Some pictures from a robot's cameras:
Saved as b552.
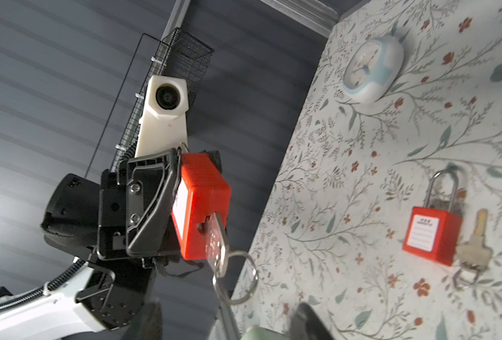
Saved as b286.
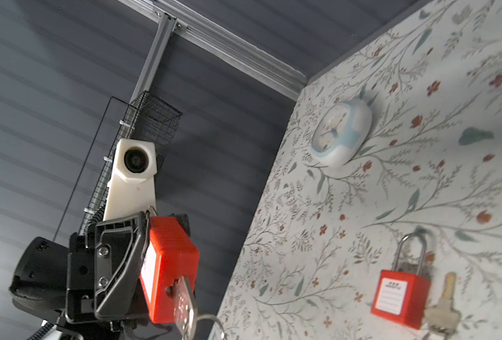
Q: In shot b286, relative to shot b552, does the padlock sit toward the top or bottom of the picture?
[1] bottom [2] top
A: 1
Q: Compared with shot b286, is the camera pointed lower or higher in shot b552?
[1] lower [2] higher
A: 1
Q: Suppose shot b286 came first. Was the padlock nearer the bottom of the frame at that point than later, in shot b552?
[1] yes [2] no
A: 1
